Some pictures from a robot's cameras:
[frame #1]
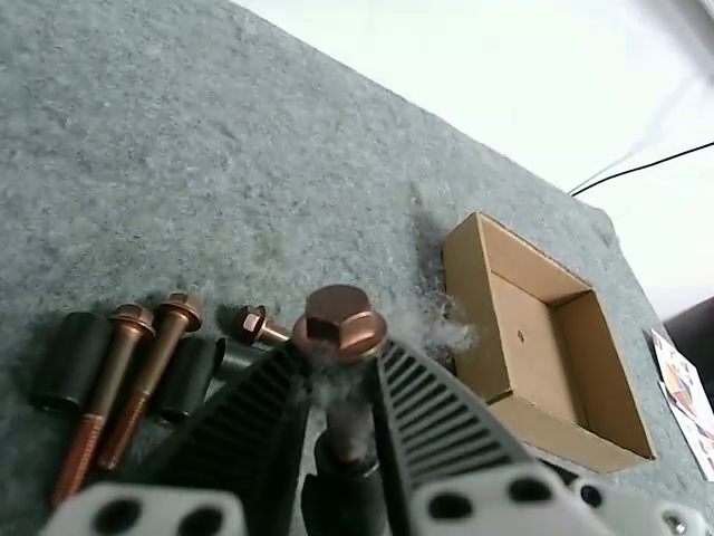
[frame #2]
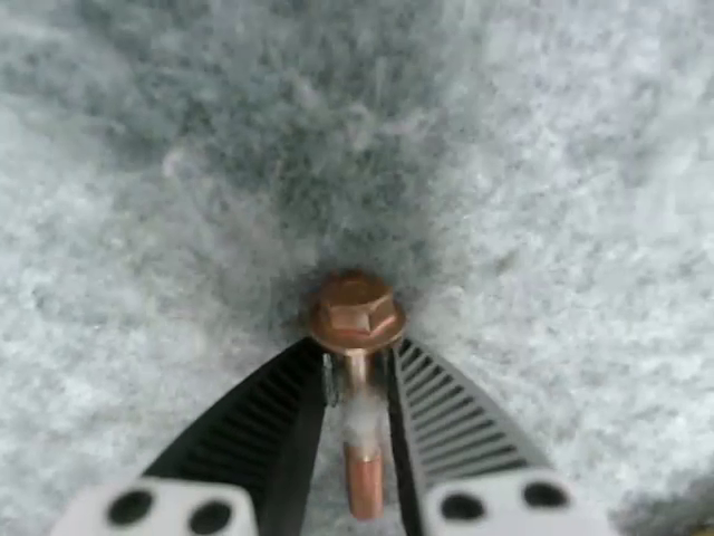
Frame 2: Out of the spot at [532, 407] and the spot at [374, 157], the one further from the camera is the spot at [532, 407].
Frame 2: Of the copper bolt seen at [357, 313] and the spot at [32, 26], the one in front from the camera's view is the spot at [32, 26].
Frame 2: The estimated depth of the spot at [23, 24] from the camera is 7.9 centimeters.
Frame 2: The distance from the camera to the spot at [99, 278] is 9.7 centimeters.
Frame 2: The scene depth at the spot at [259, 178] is 9.4 centimeters.
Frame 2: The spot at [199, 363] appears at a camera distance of 10.7 centimeters.
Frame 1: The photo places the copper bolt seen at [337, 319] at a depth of 10.3 centimeters.
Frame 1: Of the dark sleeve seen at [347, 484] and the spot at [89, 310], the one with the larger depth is the spot at [89, 310].
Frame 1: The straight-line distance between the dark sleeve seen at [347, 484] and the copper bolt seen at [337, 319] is 4.4 centimeters.
